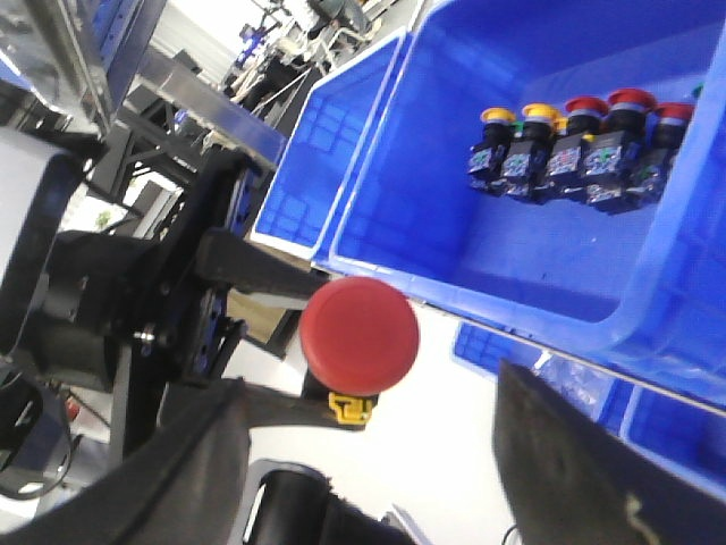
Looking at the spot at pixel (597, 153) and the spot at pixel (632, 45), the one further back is the spot at pixel (632, 45).
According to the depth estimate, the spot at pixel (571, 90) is 0.624 metres from the camera.
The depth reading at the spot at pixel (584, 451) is 0.080 metres.
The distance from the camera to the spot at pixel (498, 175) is 0.626 metres.
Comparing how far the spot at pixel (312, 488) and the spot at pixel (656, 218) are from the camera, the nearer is the spot at pixel (656, 218).
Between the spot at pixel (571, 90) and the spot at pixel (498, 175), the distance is 0.123 metres.
